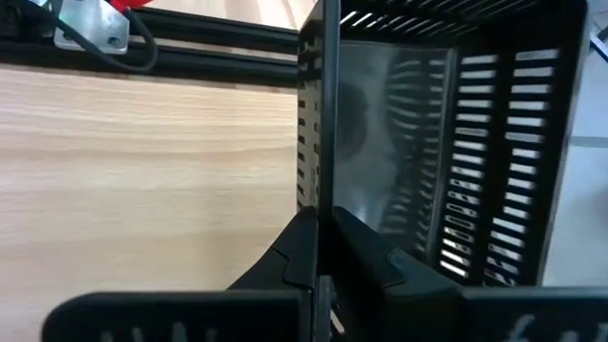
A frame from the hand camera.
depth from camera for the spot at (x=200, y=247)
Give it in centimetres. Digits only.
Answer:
17.7
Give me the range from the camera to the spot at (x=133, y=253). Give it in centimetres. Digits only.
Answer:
16.4
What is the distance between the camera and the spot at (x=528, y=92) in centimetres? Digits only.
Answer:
16.1
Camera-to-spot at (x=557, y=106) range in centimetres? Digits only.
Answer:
15.1
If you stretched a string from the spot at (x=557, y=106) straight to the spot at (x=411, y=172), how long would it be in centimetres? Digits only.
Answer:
7.3
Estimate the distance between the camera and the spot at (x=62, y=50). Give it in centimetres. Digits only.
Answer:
23.9
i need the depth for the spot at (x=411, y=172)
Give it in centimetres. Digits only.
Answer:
19.0
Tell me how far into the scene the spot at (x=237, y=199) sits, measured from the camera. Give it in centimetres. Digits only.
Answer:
20.0
